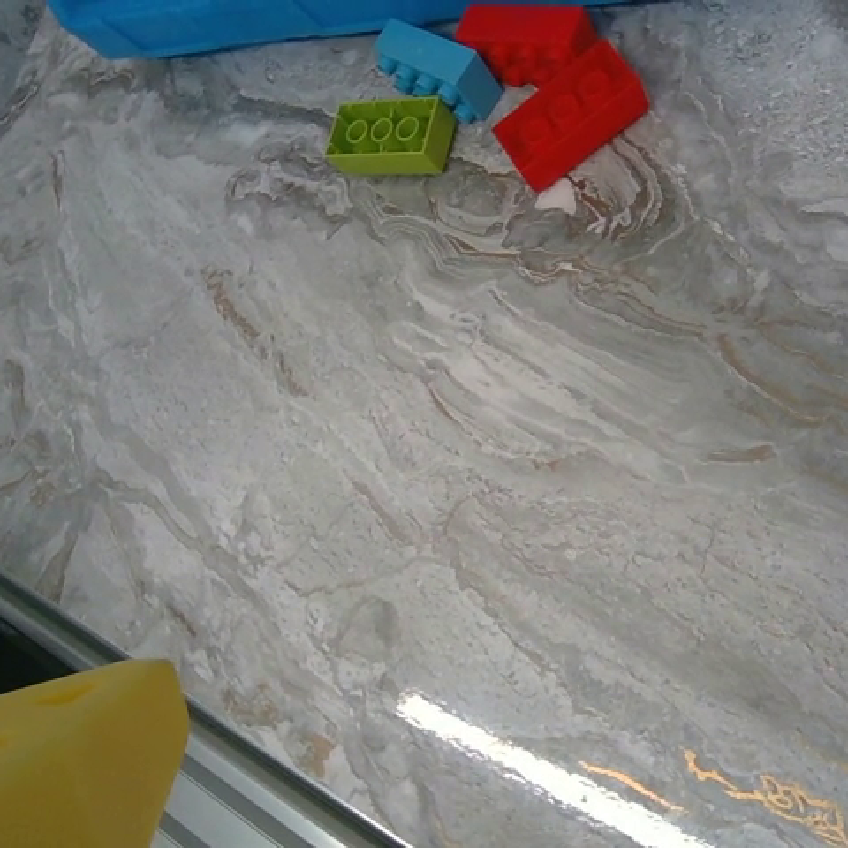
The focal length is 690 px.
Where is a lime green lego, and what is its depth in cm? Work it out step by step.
Location: (380, 136)
Endpoints: (390, 101), (390, 174)
Apparent size = 174 - 101 = 73 px
Physical size ≈ 3.5 cm
Distance = focal length · physical size / apparent size = 690 · 3.5 / 73 = 33.1 cm
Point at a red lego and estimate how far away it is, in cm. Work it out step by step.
Location: (596, 96)
Endpoints: (513, 160), (632, 69)
Apparent size = √((632 - 513)² + (160 - 69)²) = 150 px
Physical size ≈ 6.4 cm
Distance = focal length · physical size / apparent size = 690 · 6.4 / 150 = 29.4 cm
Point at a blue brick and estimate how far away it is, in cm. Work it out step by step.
Location: (428, 62)
Endpoints: (376, 41), (497, 100)
Apparent size = √((497 - 376)² + (100 - 41)²) = 135 px
Physical size ≈ 7.1 cm
Distance = focal length · physical size / apparent size = 690 · 7.1 / 135 = 36.3 cm
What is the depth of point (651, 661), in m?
0.26
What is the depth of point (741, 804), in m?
0.24
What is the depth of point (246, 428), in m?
0.37
